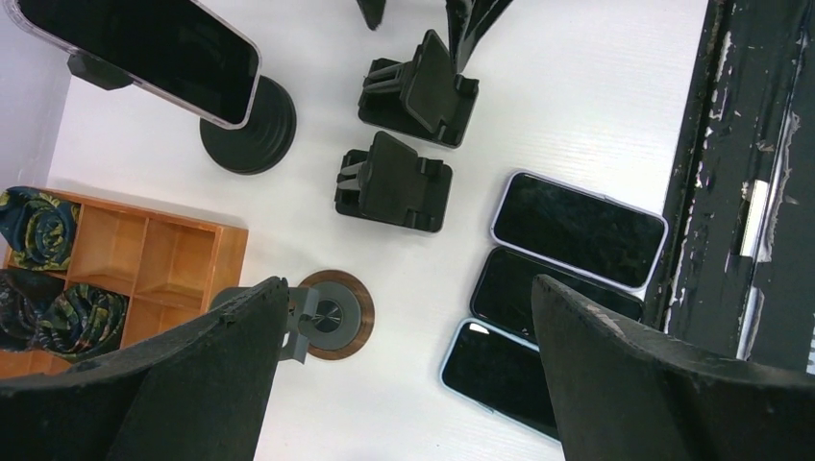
**Suppose the planner mirrors the frame horizontally. Which side, left or right, holds the phone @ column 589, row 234?**
Left

**Hit the phone from its left side, as seen in the image: would it move toward the picture's middle?**
No

